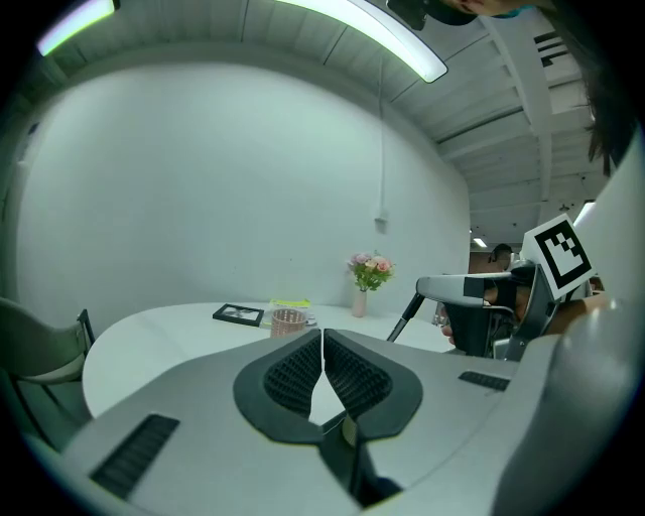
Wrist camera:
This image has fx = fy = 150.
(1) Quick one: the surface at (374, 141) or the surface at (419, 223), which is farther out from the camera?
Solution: My answer is the surface at (419, 223).
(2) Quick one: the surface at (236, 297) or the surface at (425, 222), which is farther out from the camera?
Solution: My answer is the surface at (425, 222).
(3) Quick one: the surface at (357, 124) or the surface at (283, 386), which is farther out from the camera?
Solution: My answer is the surface at (357, 124).
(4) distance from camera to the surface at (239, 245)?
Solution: 646 millimeters, roughly.
